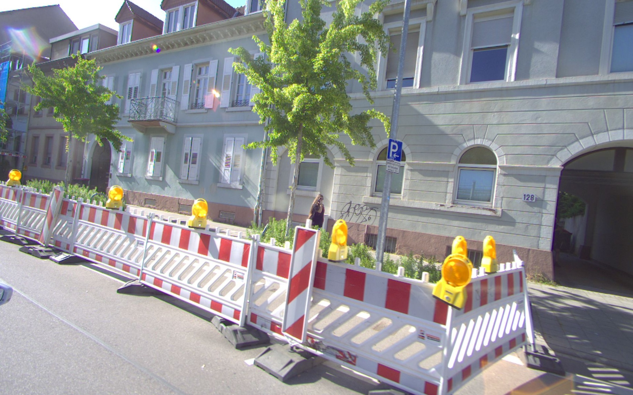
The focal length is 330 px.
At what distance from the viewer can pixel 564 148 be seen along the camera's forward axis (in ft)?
27.8

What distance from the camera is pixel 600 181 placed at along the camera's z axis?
859 cm

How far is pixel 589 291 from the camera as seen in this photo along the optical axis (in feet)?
26.7

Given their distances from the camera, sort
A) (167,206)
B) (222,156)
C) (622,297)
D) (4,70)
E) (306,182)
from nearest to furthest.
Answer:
(622,297) < (306,182) < (222,156) < (167,206) < (4,70)

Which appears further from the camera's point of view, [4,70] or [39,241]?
[4,70]

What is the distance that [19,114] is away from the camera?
26.1m

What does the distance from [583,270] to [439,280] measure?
971 cm

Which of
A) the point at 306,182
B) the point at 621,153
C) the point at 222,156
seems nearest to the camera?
the point at 621,153

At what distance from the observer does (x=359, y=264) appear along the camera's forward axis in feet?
24.2

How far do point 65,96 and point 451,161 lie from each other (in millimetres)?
15644

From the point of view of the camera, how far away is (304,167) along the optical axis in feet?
43.9

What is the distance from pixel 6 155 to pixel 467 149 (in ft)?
99.3

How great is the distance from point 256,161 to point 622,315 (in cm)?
1188

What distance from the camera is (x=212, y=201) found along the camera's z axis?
48.5 feet

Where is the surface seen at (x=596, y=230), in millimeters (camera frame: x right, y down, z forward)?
(14243, 1201, 16627)

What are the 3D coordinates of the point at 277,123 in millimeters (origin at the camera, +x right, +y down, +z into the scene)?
(-1028, -2027, 8253)

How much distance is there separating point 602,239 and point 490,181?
34.5ft

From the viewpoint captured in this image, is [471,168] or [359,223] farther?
[359,223]

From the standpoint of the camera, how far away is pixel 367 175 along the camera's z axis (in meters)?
11.1

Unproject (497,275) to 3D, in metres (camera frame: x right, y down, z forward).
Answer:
(1.87, 0.69, 3.38)

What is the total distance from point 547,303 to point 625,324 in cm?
117

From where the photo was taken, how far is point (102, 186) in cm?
1980
